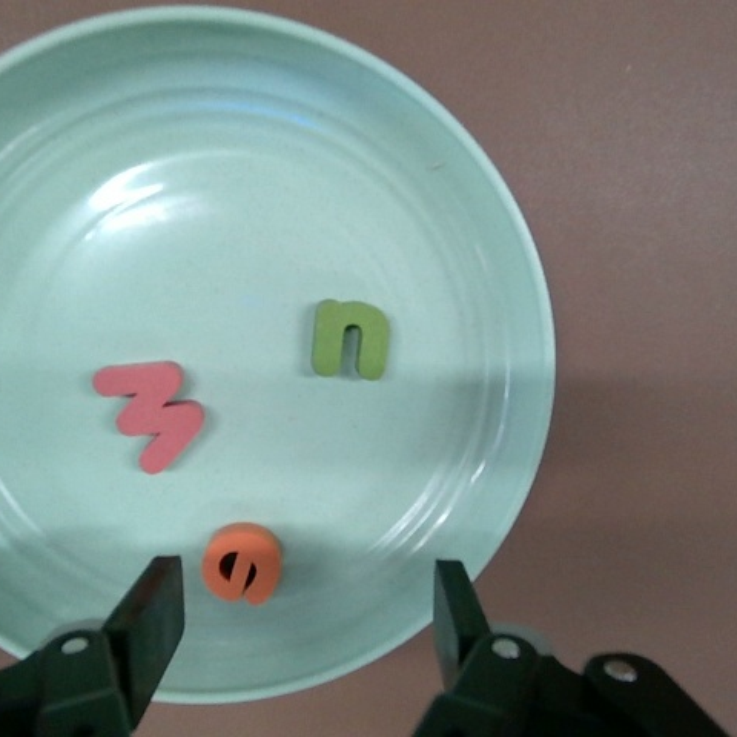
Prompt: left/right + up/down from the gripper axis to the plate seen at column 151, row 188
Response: Left by 48mm; up by 112mm.

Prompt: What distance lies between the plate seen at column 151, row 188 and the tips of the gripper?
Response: 124mm.

